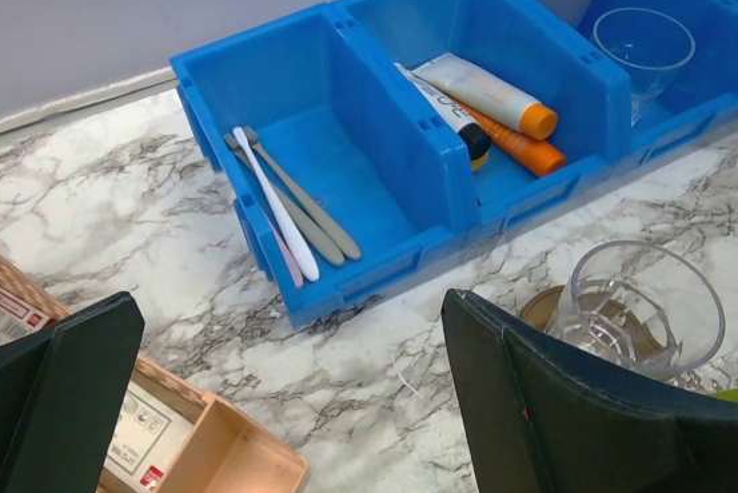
In this wrist-cam shot, is the orange basket at 204,484 on the left or the right side of the fingers? Return JSON.
Answer: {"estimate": "left"}
In this wrist-cam shot, is the blue bin at 405,144 on the left or the right side of the fingers? Return JSON.
Answer: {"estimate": "right"}
Question for the scene: gripper goes 160 mm ahead in its facing direction — is the blue bin at 405,144 still beyond it? Return JSON.
Answer: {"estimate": true}
